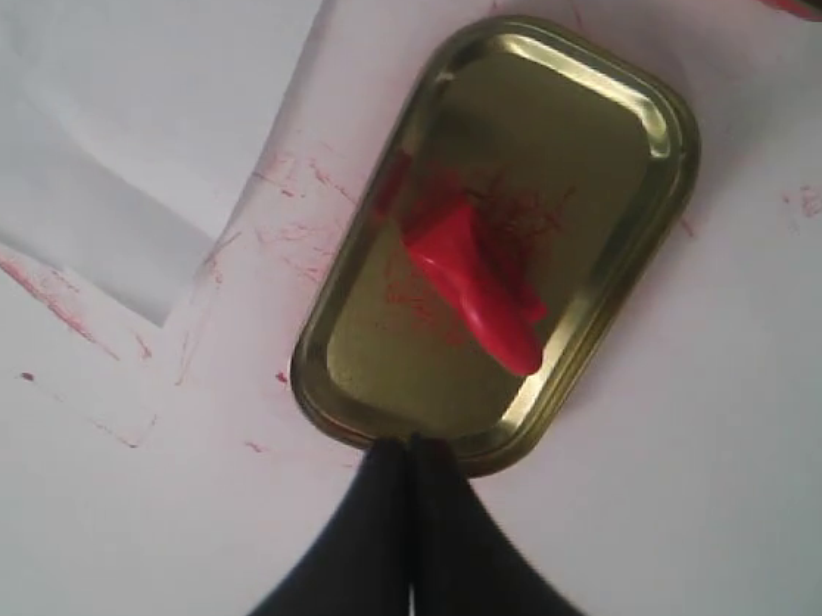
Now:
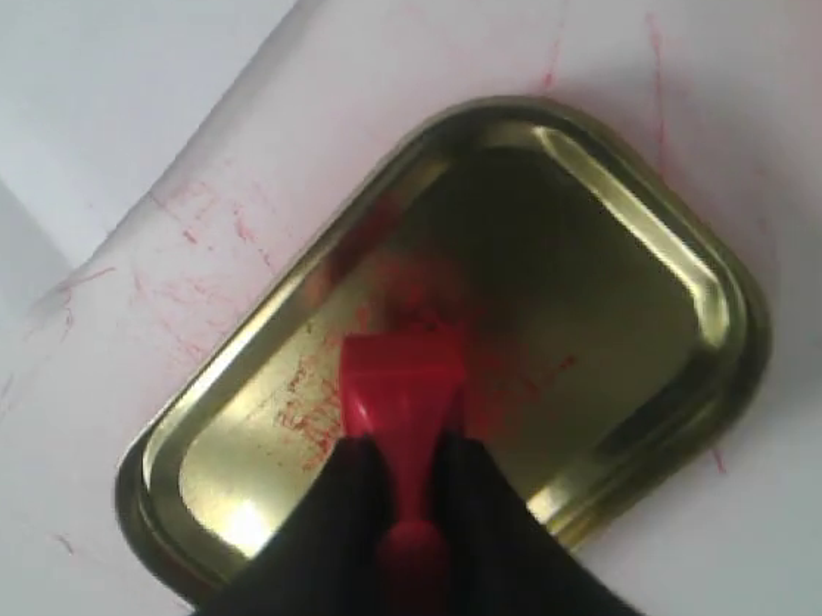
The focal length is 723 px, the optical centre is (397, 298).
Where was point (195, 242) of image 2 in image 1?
[291, 195]
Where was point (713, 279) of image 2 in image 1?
[647, 99]
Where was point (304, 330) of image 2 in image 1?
[383, 233]
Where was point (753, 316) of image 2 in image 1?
[681, 117]
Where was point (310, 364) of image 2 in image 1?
[394, 256]
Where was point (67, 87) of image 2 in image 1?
[178, 115]
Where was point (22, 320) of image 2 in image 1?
[188, 291]
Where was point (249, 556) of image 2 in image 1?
[390, 408]
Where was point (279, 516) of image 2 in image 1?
[402, 370]
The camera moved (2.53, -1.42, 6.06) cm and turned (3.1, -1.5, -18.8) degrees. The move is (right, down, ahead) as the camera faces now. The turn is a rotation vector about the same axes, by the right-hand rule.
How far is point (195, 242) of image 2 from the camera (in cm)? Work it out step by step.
Match in image 1: (291, 195)
Lens distortion: small
With the camera's turn undone = (291, 195) rotated by (-3.1, 1.5, 18.8) degrees = (343, 209)
Disparity in x = 343 − 195 = 148 px
Pixels from centre = 343 − 397 = -54 px
Depth = (focal length × move right − pixels from centre × move ahead) ÷ disparity = (723 × 2.53 − (-54) × 6.06) ÷ 148 = (1829.19 − (-327.24)) ÷ 148 = 2156.43 ÷ 148 = 14.6 cm
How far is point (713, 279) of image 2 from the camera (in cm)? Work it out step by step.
Match in image 1: (647, 99)
Lens distortion: small
With the camera's turn undone = (647, 99) rotated by (-3.1, 1.5, 18.8) degrees = (710, 232)
Disparity in y = 232 − 279 = -47 px
Pixels from centre = 232 − 298 = -66 px
Depth = (focal length × move down − pixels from centre × move ahead) ÷ disparity = (723 × (-1.42) − (-66) × 6.06) ÷ (-47) = (-1026.66 − (-399.96)) ÷ (-47) = -626.7 ÷ (-47) = 13.3 cm
